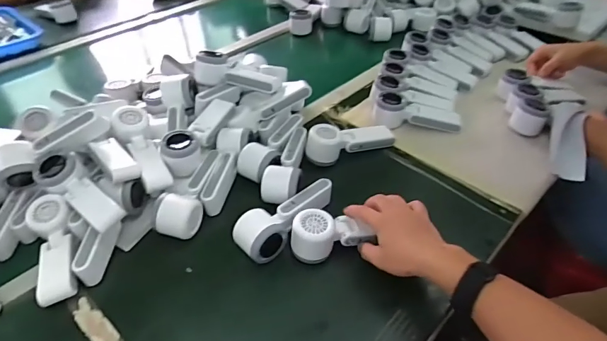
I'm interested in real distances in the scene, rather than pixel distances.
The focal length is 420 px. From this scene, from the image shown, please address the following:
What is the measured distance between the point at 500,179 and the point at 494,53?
0.409 m

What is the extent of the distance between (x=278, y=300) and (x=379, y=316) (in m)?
0.127

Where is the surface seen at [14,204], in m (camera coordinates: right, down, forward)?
(-0.417, 0.048, 0.600)

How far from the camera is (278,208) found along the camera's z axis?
1.930ft

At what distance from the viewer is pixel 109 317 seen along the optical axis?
50.8 centimetres

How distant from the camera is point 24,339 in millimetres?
484

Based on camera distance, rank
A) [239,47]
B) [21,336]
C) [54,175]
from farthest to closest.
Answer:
[239,47], [54,175], [21,336]

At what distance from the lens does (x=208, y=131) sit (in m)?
0.675

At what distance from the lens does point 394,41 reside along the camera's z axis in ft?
3.365

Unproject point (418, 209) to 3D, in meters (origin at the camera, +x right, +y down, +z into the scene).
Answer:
(0.156, 0.053, 0.566)

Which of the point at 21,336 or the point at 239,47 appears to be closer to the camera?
the point at 21,336

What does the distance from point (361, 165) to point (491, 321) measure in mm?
363

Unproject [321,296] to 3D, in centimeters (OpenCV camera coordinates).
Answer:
(2.3, 15.9, 52.5)

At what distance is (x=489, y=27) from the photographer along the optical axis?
1.021 meters

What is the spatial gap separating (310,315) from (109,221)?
284mm

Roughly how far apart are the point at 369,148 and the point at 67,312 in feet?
1.658

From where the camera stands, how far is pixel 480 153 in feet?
2.416

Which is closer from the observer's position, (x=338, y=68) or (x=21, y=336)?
(x=21, y=336)

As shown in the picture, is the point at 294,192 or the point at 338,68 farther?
the point at 338,68

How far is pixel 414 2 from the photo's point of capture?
1163 mm

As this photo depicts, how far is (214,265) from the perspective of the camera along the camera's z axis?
565 millimetres

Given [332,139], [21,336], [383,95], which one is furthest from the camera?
[383,95]

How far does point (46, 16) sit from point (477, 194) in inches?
49.11
